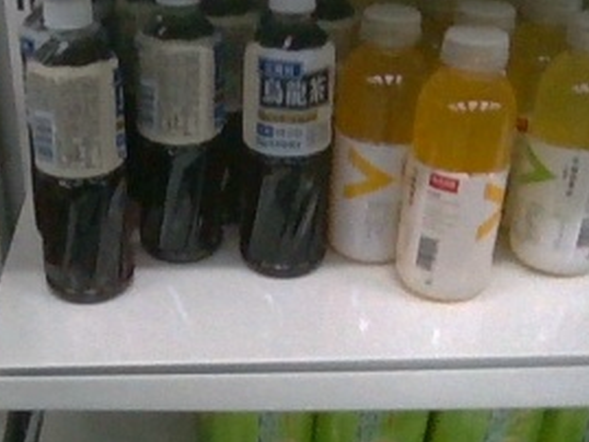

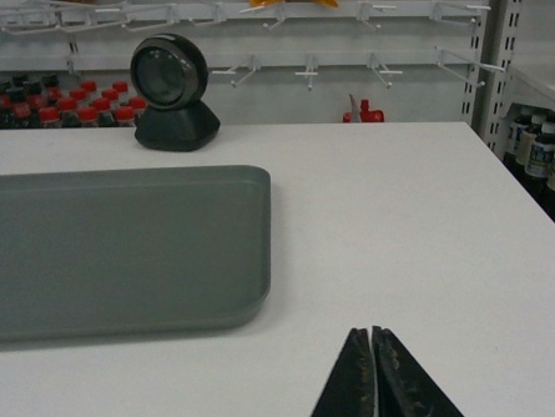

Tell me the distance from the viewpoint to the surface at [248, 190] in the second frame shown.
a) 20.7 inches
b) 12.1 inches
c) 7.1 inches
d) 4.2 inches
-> a
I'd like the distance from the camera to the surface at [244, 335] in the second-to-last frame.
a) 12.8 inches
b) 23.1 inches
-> b
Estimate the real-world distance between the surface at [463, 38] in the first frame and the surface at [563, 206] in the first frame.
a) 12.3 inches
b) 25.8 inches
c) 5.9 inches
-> c
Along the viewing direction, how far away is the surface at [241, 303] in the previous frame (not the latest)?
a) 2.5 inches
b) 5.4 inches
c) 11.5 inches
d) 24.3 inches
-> d
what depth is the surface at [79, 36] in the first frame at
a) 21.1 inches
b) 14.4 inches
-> a
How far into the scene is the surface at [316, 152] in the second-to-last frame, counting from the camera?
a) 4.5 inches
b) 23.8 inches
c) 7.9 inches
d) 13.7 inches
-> b
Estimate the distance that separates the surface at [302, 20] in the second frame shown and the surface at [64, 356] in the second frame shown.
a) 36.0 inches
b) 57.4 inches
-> a
